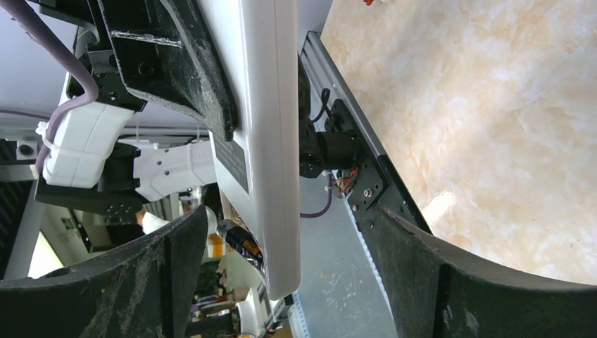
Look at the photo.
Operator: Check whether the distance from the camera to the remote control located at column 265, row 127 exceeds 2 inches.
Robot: Yep.
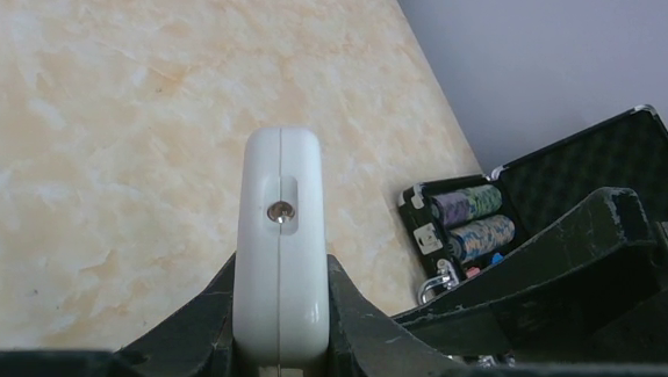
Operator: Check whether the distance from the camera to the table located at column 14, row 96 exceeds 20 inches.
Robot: Nope.
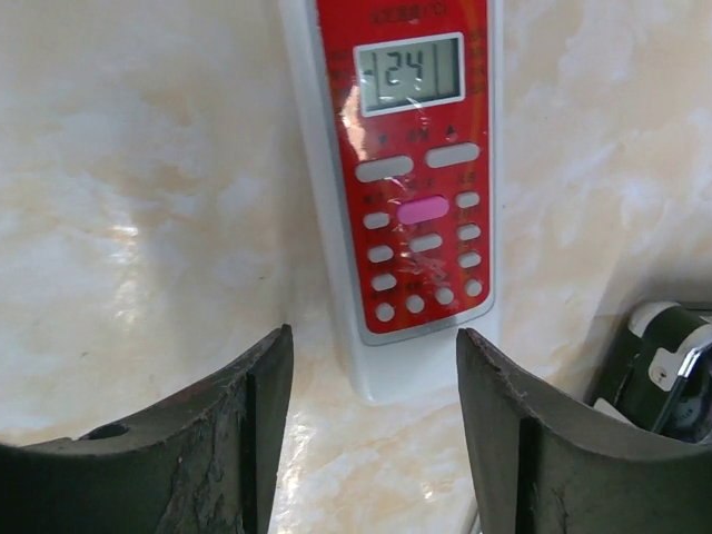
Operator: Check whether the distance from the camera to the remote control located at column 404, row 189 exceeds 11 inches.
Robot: Nope.
